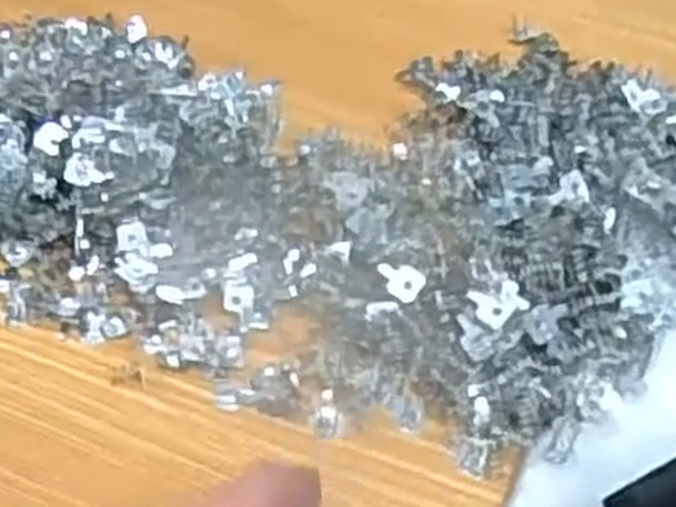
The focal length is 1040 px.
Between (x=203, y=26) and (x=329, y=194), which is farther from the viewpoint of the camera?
(x=203, y=26)

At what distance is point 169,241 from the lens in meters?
0.32

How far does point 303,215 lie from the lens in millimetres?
340

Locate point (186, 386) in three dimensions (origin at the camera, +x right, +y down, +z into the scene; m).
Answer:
(-0.045, 0.040, 0.308)

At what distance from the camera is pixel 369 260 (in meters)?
0.33

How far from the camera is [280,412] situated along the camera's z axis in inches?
12.11

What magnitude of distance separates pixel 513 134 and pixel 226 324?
0.12 metres

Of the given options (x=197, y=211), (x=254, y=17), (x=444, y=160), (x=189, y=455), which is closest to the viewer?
(x=189, y=455)

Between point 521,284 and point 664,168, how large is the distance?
7.5 centimetres

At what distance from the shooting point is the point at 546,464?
11.89 inches

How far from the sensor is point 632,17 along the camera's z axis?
1.437 feet

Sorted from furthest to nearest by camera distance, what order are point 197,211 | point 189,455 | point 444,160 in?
point 444,160 → point 197,211 → point 189,455

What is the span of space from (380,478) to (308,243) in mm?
77

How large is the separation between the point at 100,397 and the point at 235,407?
0.04 meters

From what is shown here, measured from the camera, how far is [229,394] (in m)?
0.31

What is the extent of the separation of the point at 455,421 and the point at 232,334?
0.07 m

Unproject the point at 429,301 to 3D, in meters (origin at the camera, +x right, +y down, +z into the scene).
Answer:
(0.028, 0.015, 0.322)

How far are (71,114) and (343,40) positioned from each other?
12.0 cm

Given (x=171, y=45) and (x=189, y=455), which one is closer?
(x=189, y=455)

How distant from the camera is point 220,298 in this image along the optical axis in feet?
1.05

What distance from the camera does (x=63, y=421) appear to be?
0.972 ft

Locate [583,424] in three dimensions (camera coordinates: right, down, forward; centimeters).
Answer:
(6.9, 4.9, 30.8)
